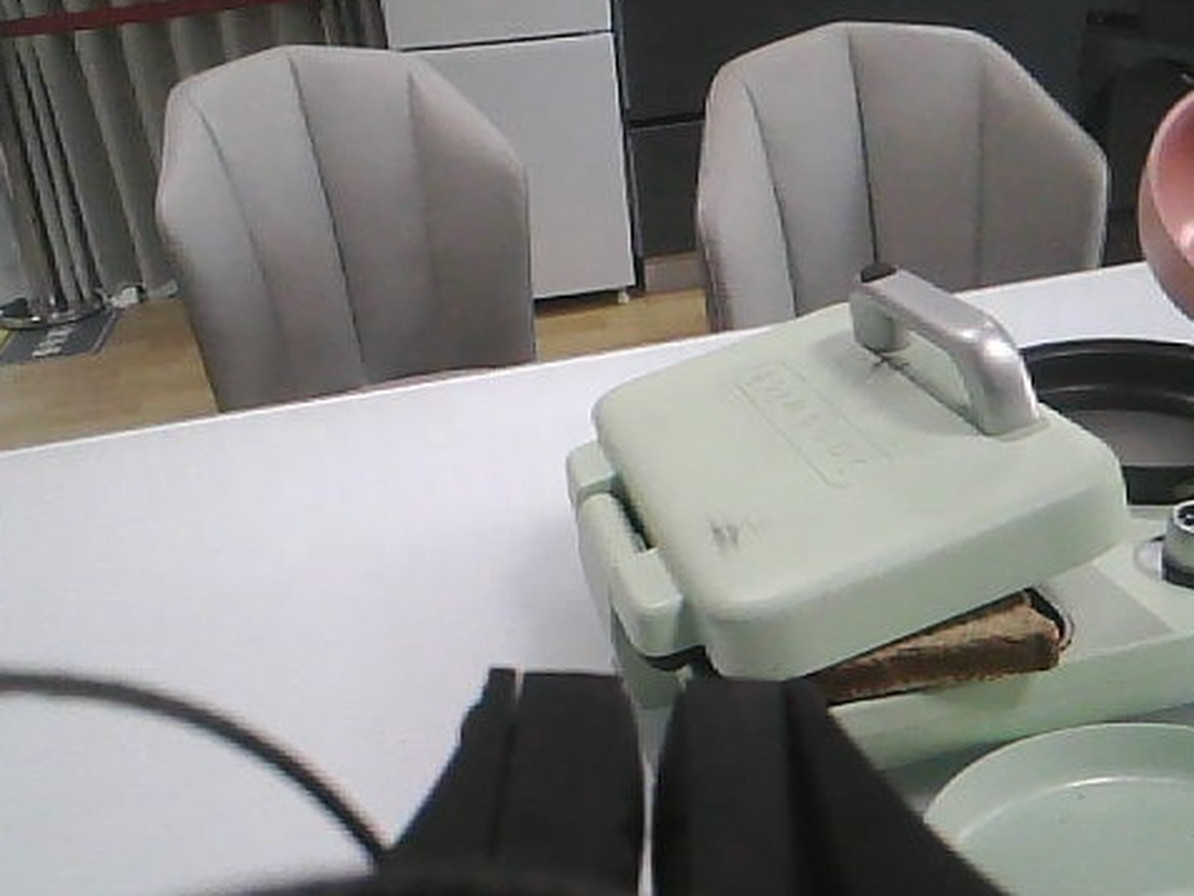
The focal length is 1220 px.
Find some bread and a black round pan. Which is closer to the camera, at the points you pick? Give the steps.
Bread: at (1007, 636), depth ≈ 43.5 cm
Black round pan: at (1180, 409), depth ≈ 65.3 cm
Depths: 43.5 < 65.3
Closer to the camera: bread
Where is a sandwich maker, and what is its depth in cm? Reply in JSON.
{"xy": [802, 496], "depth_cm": 47.6}
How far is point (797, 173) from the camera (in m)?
1.44
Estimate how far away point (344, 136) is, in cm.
171.5
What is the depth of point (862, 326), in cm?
57.4
